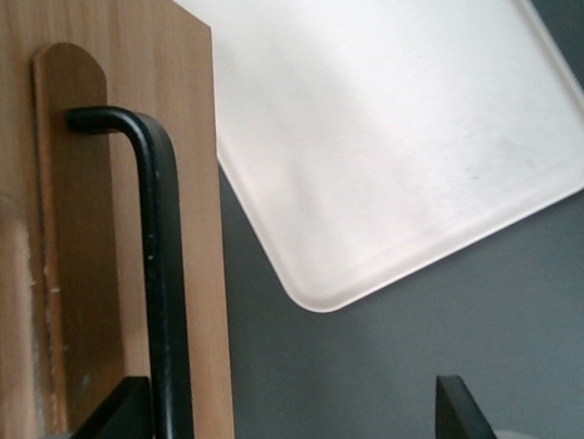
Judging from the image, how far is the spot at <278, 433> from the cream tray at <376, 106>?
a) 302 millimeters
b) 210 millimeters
a
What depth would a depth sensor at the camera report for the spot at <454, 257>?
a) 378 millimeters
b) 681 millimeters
a
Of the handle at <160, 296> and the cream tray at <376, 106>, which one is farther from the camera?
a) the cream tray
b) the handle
a
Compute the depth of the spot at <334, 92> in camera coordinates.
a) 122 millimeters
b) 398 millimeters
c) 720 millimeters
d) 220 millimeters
b
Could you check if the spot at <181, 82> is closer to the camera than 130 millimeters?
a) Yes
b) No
b
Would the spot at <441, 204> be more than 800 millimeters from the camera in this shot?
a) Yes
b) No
b
